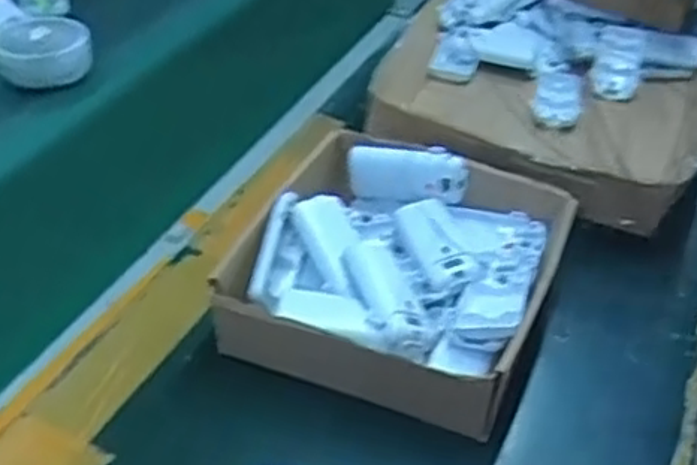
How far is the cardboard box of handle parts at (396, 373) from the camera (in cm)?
64.5
